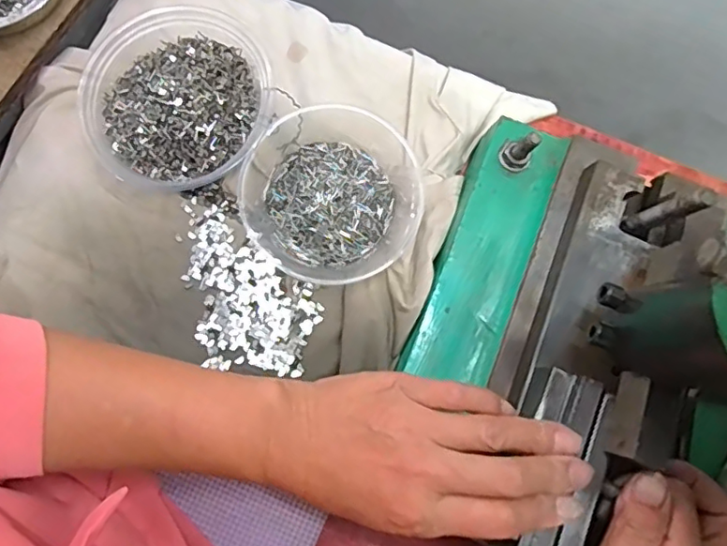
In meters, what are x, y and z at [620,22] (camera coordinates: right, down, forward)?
(0.238, -0.239, 0.540)

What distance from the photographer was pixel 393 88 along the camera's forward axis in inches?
17.53

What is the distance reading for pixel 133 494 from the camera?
1.148 ft

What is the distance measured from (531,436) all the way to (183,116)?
285 mm

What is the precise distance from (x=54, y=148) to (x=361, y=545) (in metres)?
0.357

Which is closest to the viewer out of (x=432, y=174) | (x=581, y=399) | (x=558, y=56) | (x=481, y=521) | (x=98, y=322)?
(x=481, y=521)

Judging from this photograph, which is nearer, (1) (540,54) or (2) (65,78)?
(2) (65,78)

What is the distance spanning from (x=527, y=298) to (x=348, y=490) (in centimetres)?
16.0

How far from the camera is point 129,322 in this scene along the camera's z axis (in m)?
0.386

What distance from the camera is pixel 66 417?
25.9 centimetres

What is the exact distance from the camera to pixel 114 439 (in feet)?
0.889

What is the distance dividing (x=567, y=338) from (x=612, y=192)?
9.5 cm

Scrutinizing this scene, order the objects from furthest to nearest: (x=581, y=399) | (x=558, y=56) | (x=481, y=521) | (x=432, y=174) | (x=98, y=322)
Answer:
(x=558, y=56)
(x=432, y=174)
(x=98, y=322)
(x=581, y=399)
(x=481, y=521)

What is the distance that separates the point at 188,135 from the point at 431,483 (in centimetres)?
26.0

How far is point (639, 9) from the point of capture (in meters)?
0.518

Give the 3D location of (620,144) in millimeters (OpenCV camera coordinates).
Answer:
(200, -105, 467)

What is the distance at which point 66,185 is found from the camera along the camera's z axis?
391mm

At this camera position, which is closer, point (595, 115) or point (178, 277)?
point (178, 277)

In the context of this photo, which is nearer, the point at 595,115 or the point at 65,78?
the point at 65,78

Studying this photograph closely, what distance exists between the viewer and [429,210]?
412 mm

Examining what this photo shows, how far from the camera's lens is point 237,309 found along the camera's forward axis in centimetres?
39.4

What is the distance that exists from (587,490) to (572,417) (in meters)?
0.033

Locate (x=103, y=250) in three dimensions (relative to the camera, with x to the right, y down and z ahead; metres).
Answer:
(-0.188, -0.017, 0.386)
